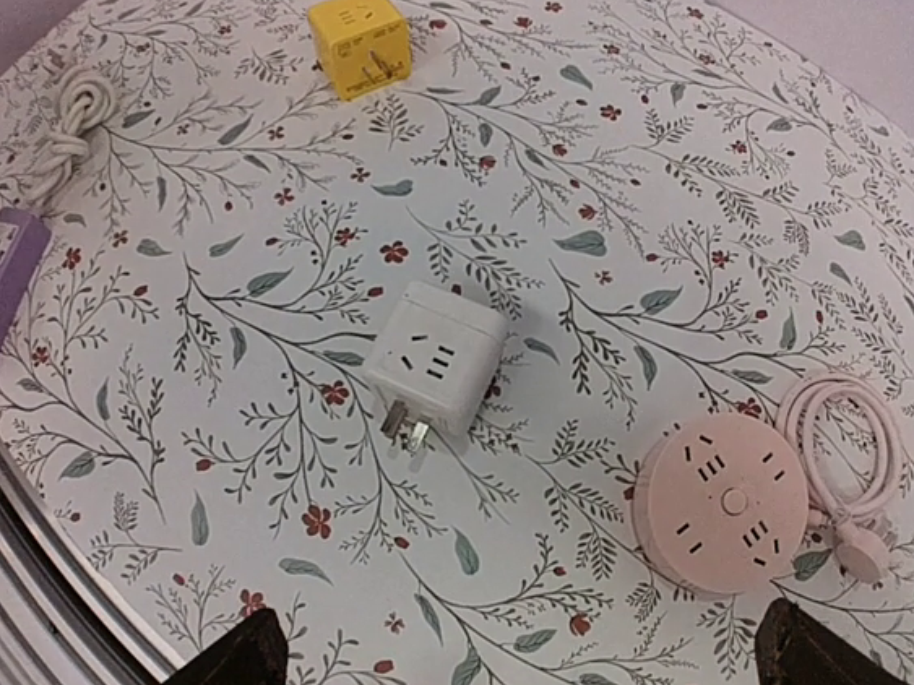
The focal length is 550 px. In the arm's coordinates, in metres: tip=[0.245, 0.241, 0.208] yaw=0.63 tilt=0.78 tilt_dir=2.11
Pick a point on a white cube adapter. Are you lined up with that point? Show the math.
White cube adapter: pixel (432, 366)
Spot straight below the gripper: (488, 583)
Error right in the picture ≈ -0.028 m
Error up in the picture ≈ 0.103 m
Picture right, in the arm's axes = (cos(yaw), sin(yaw)) = (cos(0.63), sin(0.63)) = (0.808, 0.589)
Picture up, in the arm's axes = (-sin(yaw), cos(yaw)) = (-0.589, 0.808)
Move = error right × picture right + error up × picture up = -0.028 × (0.808, 0.589) + 0.103 × (-0.589, 0.808) = (-0.083, 0.067) m
Goal = tip + move = (0.245, 0.241) + (-0.083, 0.067) = (0.162, 0.308) m
Length of the move = √((-0.083)² + 0.067²) = 0.107 m
Lined up (within 0.02 m)? 0.107 ≥ 0.02, so no
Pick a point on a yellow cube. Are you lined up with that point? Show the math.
Yellow cube: pixel (359, 28)
Spot straight below the gripper: (488, 583)
Error right in the picture ≈ -0.093 m
Error up in the picture ≈ 0.348 m
Picture right, in the arm's axes = (cos(yaw), sin(yaw)) = (cos(0.63), sin(0.63)) = (0.808, 0.589)
Picture up, in the arm's axes = (-sin(yaw), cos(yaw)) = (-0.589, 0.808)
Move = error right × picture right + error up × picture up = -0.093 × (0.808, 0.589) + 0.348 × (-0.589, 0.808) = (-0.280, 0.226) m
Goal = tip + move = (0.245, 0.241) + (-0.280, 0.226) = (-0.035, 0.467) m
Length of the move = √((-0.280)² + 0.226²) = 0.360 m
Lined up (within 0.02 m)? 0.360 ≥ 0.02, so no
